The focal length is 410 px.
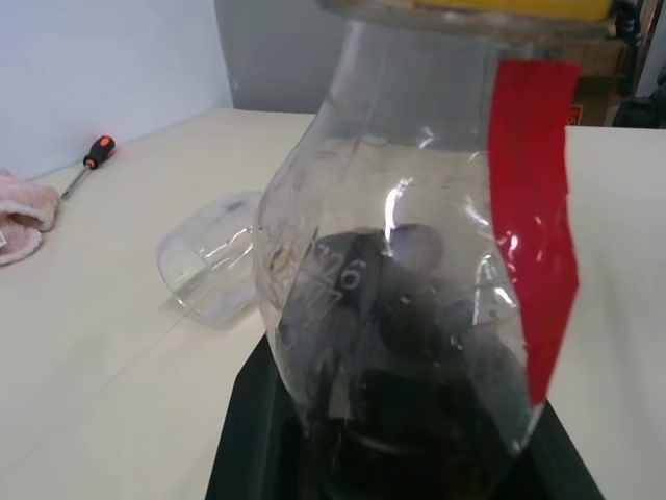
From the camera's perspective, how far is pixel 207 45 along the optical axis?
29.52 inches

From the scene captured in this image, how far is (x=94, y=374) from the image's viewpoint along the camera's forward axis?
23.7 cm

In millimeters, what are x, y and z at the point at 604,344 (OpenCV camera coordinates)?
(148, 48, 223)

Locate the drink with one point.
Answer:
(415, 354)

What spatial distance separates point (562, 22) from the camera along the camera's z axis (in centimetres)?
7.4

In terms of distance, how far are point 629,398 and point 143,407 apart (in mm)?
241

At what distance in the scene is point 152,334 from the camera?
262 millimetres

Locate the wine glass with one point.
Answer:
(213,260)

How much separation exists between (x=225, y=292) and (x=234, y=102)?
2.120 feet

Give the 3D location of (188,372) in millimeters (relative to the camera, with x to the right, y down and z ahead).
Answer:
(-81, 66, 233)

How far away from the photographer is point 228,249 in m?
0.268

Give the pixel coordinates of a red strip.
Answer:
[537, 209]

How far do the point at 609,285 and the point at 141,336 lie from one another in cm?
30.2

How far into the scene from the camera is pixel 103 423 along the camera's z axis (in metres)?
0.209

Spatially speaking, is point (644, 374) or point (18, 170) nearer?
point (644, 374)

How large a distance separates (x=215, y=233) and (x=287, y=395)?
21.2 cm

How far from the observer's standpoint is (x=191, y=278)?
0.898 ft

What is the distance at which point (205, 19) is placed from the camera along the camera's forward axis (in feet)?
2.406

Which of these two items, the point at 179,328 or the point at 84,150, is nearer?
the point at 179,328
